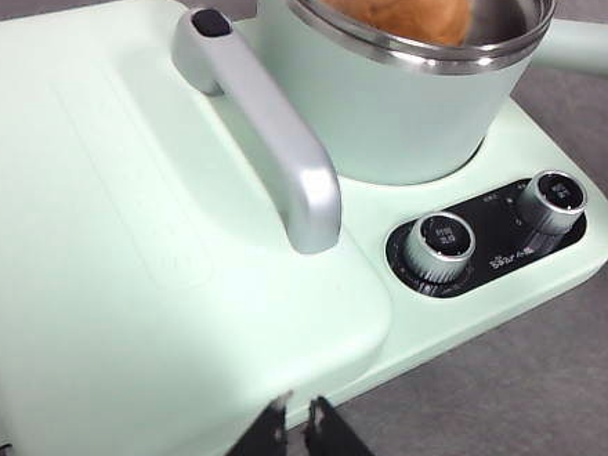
Query: camera to point (400,225) distance pls
Measure in mm. Digits only.
Result: 342
Query: camera to point (581,217) distance pls
Measure in mm. Digits only.
Result: 369
Query: camera to point (290,259) distance pls
Measure in mm. Digits only.
Result: 285
Query: camera to point (315,405) distance pls
Measure in mm. Digits only.
Result: 119
Query: camera to point (607,300) distance pls
Measure in mm. Digits only.
Result: 416
Query: camera to point (546,271) distance pls
Measure in mm. Digits only.
Result: 345
Query: Tell me how far into the scene point (300,398) sits, measured from the camera. Measure in mm. Digits only.
Result: 266
